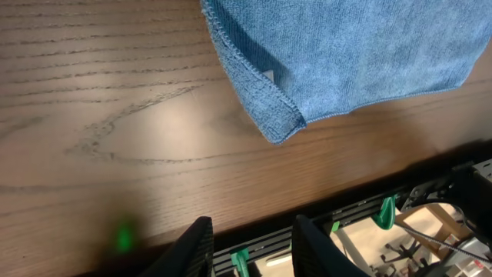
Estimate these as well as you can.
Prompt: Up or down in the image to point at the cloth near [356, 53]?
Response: Up

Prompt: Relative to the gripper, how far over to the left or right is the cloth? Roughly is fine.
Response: Right by 0.09 m

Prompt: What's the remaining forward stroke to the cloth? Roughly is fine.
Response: 0.15 m

